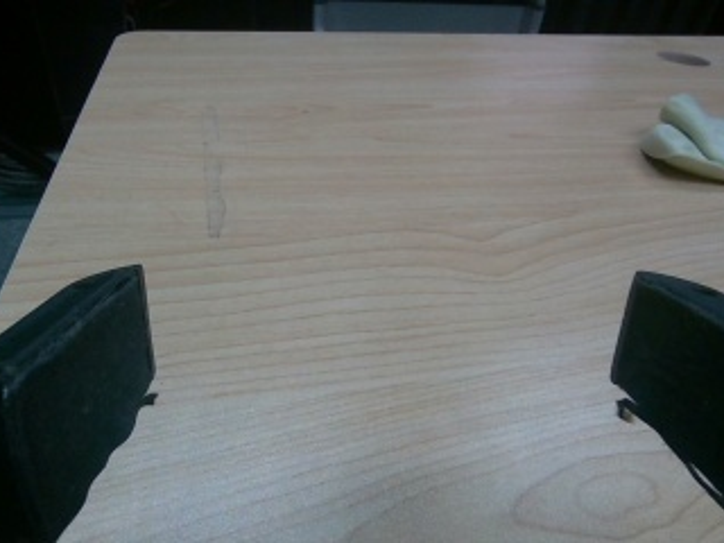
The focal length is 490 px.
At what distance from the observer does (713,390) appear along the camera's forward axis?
2.88 inches

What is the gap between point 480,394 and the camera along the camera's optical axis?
6.51 inches

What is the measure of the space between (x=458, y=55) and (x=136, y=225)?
37.8 cm

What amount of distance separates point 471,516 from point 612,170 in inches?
9.64

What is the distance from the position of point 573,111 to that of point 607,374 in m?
0.266

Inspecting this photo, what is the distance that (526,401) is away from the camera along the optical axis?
164 mm

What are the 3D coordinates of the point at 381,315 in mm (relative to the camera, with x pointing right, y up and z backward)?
(7, -17, -190)

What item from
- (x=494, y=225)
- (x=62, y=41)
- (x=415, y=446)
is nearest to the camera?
(x=415, y=446)

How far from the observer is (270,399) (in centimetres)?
15.7

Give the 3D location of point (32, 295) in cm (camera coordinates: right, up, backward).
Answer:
(-12.9, -0.9, -18.5)

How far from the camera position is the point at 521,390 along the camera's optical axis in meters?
0.168

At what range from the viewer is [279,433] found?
14.8cm

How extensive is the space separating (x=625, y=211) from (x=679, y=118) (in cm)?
10.3

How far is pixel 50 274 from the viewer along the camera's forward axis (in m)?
0.195

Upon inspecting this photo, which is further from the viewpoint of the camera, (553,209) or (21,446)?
(553,209)

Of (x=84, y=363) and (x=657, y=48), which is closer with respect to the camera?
(x=84, y=363)

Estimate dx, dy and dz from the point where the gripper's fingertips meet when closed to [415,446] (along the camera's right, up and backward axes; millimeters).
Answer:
(12, -45, -34)

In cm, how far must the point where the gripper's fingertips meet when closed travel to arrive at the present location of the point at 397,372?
6.2

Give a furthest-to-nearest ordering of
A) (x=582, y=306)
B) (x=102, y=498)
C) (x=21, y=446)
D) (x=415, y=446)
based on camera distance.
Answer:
1. (x=582, y=306)
2. (x=415, y=446)
3. (x=102, y=498)
4. (x=21, y=446)

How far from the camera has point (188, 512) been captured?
0.127 m

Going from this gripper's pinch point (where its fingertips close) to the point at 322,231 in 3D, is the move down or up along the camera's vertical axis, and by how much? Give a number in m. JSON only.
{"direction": "up", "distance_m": 0.026}

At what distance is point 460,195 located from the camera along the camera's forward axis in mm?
267

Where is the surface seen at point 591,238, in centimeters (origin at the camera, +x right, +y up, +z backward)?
(11.1, 1.6, -24.3)

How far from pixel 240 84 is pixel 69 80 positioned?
1315 mm

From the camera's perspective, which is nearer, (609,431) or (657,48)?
(609,431)

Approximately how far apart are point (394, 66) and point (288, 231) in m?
0.274

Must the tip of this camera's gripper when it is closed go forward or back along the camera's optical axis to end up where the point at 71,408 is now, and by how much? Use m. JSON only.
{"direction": "back", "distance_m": 0.051}
